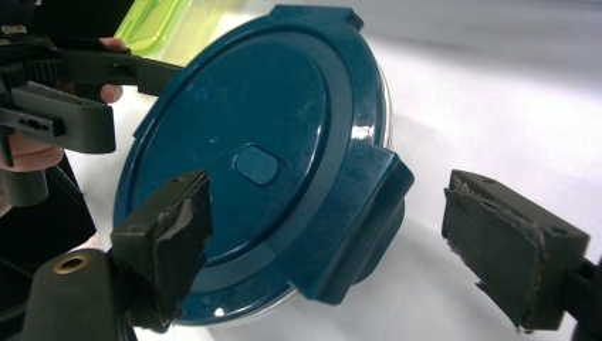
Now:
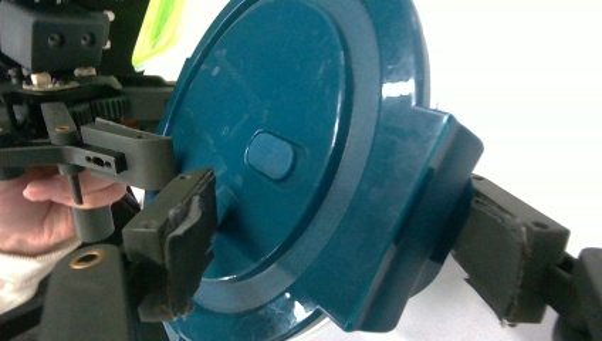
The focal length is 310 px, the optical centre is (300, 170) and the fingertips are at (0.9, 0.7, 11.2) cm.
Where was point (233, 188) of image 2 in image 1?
[219, 187]
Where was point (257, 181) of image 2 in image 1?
[243, 184]
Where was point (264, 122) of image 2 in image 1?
[254, 138]
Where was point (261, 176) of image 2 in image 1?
[247, 181]
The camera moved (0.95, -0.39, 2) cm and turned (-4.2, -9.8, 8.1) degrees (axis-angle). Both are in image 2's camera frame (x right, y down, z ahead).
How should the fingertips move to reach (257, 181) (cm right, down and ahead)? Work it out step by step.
In image 1: (243, 184)
Lens distortion: small
With the camera's turn undone = (243, 184) rotated by (4.2, 9.8, -8.1) degrees = (297, 165)
Parallax in x = 297 - 257 = 40 px
Pixels from centre = 297 - 300 = -3 px
Depth = (focal length * move right - pixels from centre * move ahead) / parallax = (310 * 0.95 - (-3) * 2) / 40 = (294.5 - (-6)) / 40 = 300.5 / 40 = 7.5 cm
Right of the camera = (x - centre x) * depth / focal length = (257 - 300) * 7.5 / 310 = -1.0 cm
Down from the camera = (y - centre y) * depth / focal length = (181 - 170) * 7.5 / 310 = 0.3 cm
Offset = (right, down, depth) - fingertips = (-1.0, 0.3, 7.5) - (0.9, 0.7, 11.2) = (-1.9, -0.4, -3.7) cm
Between the fingers? maybe
